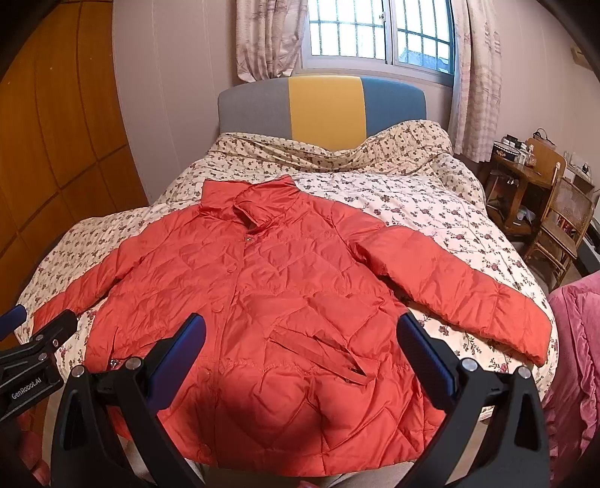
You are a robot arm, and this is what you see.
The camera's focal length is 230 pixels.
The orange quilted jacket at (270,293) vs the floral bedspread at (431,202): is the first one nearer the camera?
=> yes
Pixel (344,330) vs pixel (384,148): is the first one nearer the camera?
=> yes
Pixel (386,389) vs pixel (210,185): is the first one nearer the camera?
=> yes
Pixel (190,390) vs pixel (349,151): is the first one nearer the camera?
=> yes
